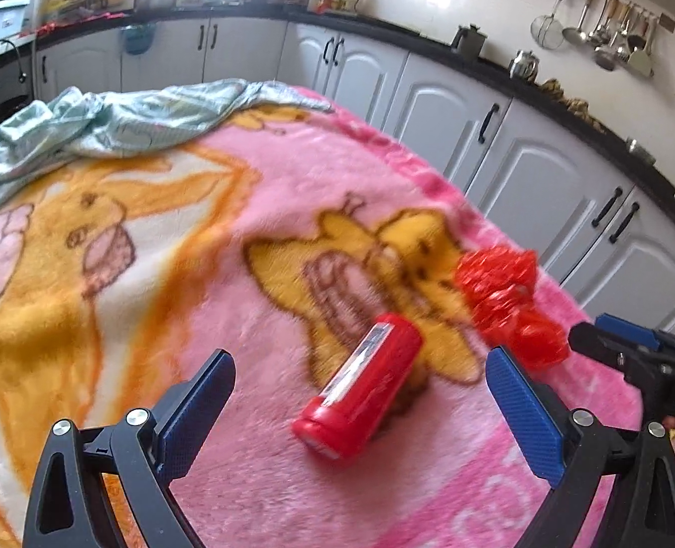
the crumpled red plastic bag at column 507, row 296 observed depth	0.203 m
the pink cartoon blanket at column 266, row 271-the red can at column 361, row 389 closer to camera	The red can
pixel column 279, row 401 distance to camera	0.156 m
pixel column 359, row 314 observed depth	0.209 m
